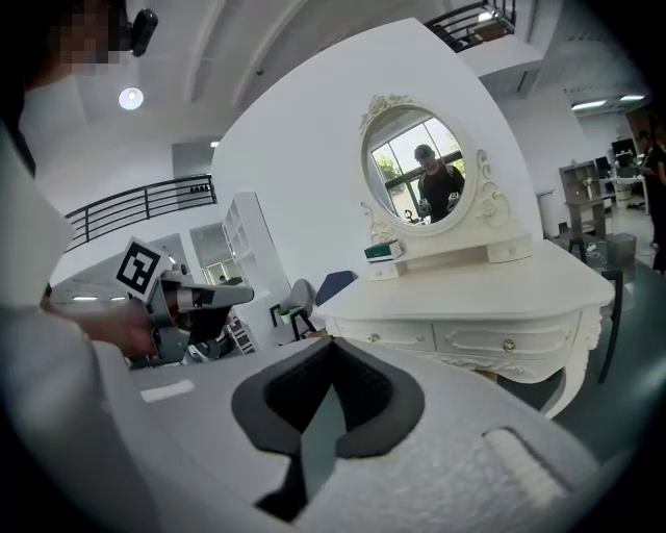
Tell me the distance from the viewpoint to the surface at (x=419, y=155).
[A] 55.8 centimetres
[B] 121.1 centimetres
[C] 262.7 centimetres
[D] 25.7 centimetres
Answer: A
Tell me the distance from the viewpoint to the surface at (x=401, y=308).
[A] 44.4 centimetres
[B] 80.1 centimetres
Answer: A
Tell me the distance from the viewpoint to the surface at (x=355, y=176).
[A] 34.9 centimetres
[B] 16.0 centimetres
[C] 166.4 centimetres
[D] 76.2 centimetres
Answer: D
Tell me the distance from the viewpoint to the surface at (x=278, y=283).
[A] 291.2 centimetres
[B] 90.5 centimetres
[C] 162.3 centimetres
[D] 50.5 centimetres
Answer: C
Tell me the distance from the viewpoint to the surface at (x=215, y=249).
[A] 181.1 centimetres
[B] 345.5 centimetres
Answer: B
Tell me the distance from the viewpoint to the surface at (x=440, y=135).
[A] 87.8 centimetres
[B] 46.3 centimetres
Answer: B
